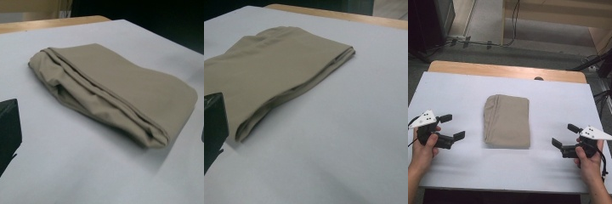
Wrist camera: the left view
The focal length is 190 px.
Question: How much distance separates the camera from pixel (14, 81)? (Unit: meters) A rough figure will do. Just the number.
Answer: 0.25

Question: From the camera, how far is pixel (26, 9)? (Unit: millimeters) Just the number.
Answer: 1557

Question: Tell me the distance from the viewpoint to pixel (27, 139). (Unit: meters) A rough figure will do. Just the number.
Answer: 0.18

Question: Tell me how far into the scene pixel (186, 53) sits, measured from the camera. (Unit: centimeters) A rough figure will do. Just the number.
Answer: 52

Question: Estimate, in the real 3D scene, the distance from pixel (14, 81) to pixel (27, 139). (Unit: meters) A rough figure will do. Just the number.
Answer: 0.11

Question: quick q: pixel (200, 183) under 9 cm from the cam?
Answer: no

